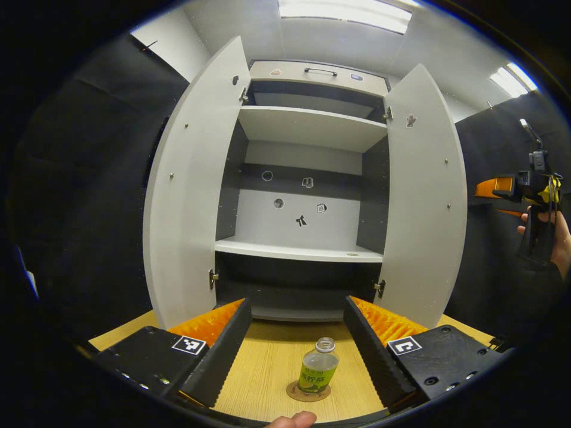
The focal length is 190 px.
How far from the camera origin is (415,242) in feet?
1.094

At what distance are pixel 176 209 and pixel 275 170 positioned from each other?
1.646 feet

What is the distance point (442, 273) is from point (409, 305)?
0.126m

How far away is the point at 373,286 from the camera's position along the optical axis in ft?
1.577

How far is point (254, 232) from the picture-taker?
0.720m

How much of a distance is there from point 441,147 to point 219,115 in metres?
0.453

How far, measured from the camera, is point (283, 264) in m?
0.694

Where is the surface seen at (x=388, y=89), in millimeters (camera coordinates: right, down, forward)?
(336, -497, 453)

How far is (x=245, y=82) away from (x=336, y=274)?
2.739ft

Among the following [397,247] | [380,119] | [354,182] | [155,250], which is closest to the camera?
[155,250]

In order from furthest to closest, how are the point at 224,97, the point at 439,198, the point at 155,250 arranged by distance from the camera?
the point at 224,97 → the point at 439,198 → the point at 155,250

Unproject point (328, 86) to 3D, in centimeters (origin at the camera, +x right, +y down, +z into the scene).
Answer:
(12.2, -46.7, 47.5)

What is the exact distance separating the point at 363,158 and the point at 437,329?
753 mm

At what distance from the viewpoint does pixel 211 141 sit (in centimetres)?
34.1

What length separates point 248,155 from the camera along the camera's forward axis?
70.1cm

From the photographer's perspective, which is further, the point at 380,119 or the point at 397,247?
the point at 380,119

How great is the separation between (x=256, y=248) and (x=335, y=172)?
451mm

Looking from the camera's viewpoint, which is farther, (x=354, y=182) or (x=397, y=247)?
(x=354, y=182)

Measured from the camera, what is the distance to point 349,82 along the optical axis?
0.460 m

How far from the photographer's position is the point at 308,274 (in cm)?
70.2

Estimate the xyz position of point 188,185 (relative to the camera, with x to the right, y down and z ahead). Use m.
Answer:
(-0.160, -0.052, 0.283)

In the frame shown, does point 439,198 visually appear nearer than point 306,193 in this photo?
Yes

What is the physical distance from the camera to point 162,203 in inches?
8.31
